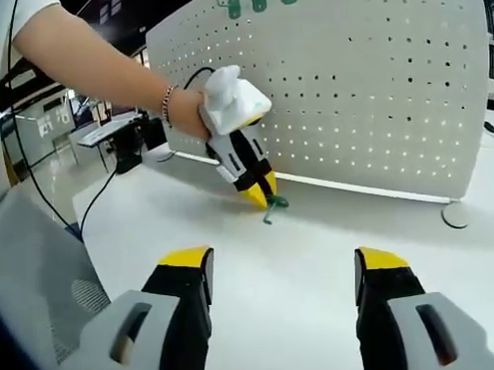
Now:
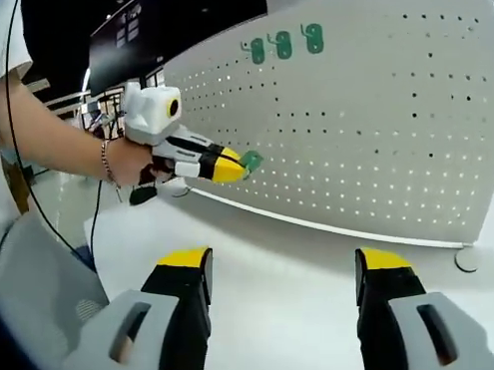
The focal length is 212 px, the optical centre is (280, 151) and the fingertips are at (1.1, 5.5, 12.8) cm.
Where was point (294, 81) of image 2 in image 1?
[271, 33]
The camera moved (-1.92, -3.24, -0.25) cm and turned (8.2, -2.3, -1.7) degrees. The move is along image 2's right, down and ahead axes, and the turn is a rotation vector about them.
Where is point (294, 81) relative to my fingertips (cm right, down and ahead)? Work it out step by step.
Match in image 1: (271, 33)
Lens distortion: too large to triangulate
Estimated depth ≈ 30.5 cm
Right of the camera ≈ 2.2 cm
Down from the camera ≈ -10.6 cm
Offset = (right, down, depth) − fingertips = (2.2, -10.6, 30.5) − (1.1, 5.5, 12.8) = (1.1, -16.1, 17.7) cm
Between the fingers? no
